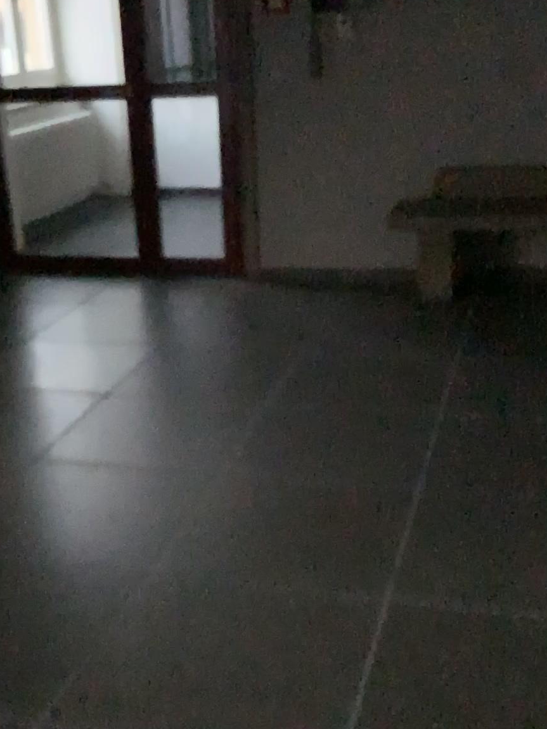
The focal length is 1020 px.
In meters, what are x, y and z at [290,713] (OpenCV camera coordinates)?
(0.04, 0.78, 2.24)

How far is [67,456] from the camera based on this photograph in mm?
3611

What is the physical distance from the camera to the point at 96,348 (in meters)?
4.74

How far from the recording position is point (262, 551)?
294cm

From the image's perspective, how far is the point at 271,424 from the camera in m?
3.84

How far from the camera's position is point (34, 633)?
258cm

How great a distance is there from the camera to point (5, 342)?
4.89 m

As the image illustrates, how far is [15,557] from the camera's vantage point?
9.70ft

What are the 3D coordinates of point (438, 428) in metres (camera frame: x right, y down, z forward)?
(0.60, 0.23, 3.77)

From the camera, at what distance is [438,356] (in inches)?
177

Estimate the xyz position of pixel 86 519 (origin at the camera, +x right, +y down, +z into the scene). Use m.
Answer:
(-0.59, 0.48, 3.17)

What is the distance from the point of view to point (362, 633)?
8.34 feet
